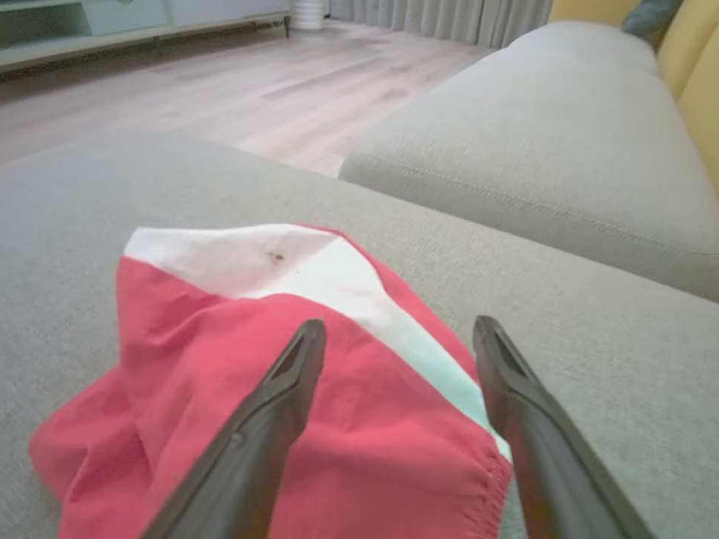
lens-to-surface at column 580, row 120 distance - 23.7 inches
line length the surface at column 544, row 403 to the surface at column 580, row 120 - 27.0 inches
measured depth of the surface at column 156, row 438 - 4.8 inches
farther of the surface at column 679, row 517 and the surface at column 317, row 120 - the surface at column 317, row 120
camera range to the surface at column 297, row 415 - 3.3 inches
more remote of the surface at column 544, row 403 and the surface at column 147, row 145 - the surface at column 147, row 145
